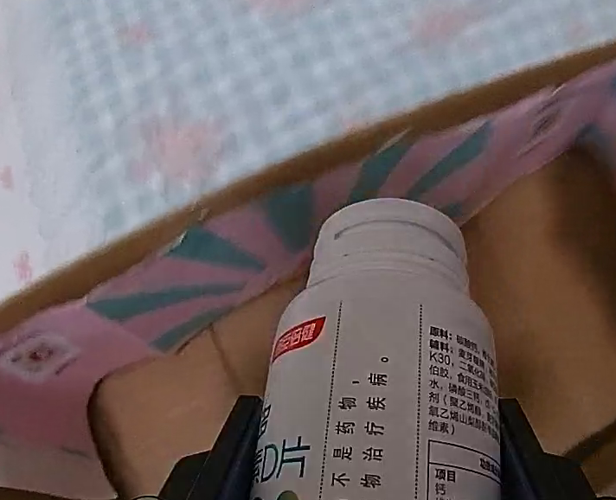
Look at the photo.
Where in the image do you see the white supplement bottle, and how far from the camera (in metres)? (379, 473), 0.073 meters
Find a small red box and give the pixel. not found
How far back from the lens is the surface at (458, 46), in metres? approximately 0.283 meters
